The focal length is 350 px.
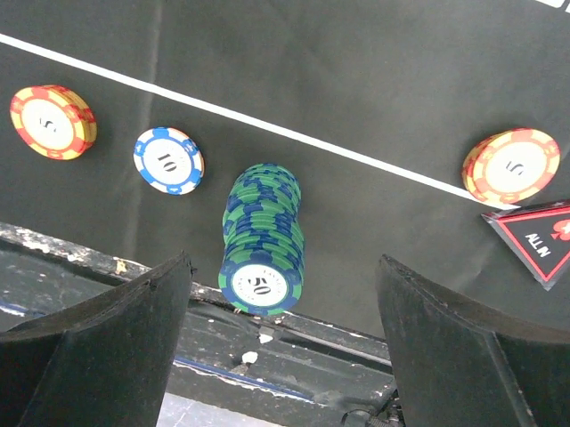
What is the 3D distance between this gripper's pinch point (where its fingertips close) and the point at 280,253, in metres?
0.010

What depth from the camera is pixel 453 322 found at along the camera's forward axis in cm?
8.0

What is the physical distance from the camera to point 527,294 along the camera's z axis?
0.234 m

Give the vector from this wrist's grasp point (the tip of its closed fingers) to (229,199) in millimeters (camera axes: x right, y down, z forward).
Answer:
(-29, -29, 42)

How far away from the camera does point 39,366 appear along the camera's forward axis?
0.058 metres

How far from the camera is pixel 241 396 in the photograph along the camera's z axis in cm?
33.2

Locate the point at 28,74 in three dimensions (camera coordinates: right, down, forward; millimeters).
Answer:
(-144, -80, 193)

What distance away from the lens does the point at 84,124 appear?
190 mm

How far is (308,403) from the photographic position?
325 mm

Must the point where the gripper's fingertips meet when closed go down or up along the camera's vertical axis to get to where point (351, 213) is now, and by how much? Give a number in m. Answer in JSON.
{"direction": "up", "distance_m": 0.022}

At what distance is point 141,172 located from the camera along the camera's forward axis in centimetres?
20.6

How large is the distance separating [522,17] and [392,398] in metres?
0.298

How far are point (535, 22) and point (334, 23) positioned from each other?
9.0 centimetres

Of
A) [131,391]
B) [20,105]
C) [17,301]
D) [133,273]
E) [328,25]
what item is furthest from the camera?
[17,301]

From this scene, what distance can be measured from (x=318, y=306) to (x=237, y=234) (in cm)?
12.0

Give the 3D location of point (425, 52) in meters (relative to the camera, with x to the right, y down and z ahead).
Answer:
(0.067, -0.080, 0.167)

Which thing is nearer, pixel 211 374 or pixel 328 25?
pixel 328 25

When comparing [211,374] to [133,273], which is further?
[211,374]

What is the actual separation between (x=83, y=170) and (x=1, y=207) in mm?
79

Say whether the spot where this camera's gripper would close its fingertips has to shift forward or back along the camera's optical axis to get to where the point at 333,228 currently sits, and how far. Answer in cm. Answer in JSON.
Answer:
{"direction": "forward", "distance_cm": 7.4}

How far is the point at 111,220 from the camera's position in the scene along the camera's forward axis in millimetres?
240

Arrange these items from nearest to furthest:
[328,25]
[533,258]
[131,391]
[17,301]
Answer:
[131,391]
[328,25]
[533,258]
[17,301]

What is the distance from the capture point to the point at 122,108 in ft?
0.647

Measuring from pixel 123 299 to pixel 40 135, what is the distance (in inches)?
6.02

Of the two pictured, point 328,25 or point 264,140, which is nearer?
point 328,25

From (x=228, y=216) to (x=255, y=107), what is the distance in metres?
0.061

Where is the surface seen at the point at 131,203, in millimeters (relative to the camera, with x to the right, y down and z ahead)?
(-102, -9, 231)
